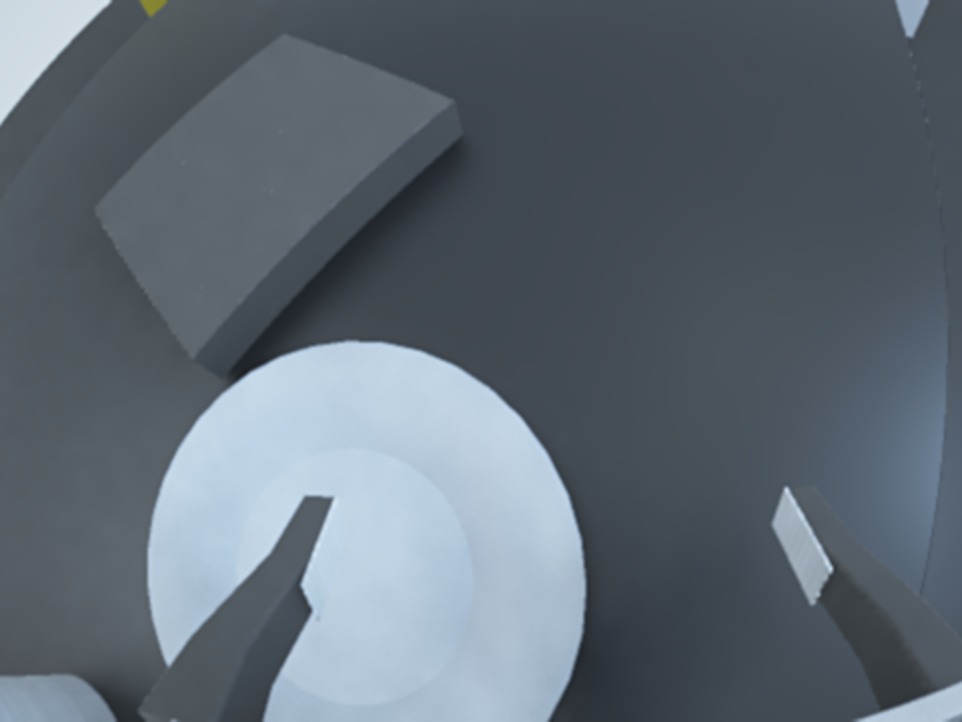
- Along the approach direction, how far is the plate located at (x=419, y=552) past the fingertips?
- 0.028m.
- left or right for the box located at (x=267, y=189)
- Left.
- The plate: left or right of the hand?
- Left.
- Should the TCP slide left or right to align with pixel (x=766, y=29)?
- Right.
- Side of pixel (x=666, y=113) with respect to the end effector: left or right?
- Right.
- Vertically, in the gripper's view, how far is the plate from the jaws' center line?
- Down by 0.043m.
